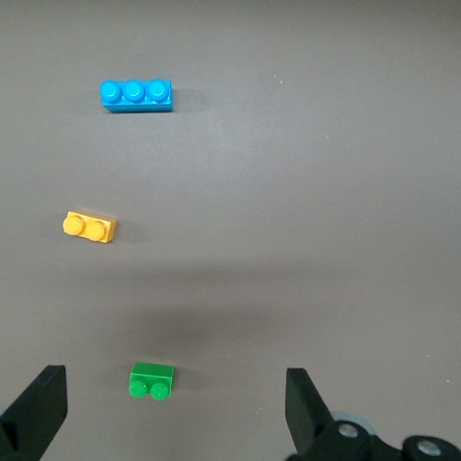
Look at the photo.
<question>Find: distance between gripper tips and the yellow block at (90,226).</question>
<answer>roughly 38.6 centimetres</answer>
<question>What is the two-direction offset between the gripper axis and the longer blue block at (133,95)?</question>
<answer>left: 8.0 centimetres, up: 21.7 centimetres</answer>
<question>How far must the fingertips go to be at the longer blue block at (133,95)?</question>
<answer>roughly 41.6 centimetres</answer>
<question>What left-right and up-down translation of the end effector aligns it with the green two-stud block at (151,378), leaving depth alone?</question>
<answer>left: 6.5 centimetres, down: 18.4 centimetres</answer>
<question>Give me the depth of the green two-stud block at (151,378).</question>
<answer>roughly 54.8 centimetres</answer>
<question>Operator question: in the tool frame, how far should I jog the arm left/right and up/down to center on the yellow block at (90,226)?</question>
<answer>left: 14.4 centimetres, up: 4.3 centimetres</answer>
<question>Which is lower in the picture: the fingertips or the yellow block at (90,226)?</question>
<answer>the fingertips</answer>
